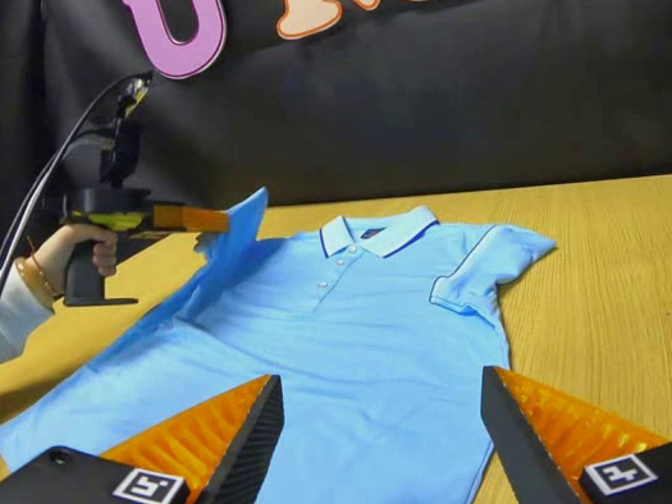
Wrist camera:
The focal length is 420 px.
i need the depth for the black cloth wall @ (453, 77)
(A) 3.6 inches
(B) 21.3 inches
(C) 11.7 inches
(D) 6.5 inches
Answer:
(B)
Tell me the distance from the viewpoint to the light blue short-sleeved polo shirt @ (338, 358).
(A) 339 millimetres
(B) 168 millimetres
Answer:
(A)
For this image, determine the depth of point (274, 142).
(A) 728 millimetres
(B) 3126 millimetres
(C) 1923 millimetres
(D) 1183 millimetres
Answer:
(A)
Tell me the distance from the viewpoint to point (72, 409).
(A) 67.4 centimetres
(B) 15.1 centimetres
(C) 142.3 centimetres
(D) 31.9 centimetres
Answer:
(D)
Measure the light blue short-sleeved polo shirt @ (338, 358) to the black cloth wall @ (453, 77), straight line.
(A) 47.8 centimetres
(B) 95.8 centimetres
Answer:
(A)
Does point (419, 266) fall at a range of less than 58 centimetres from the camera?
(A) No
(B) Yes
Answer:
(B)
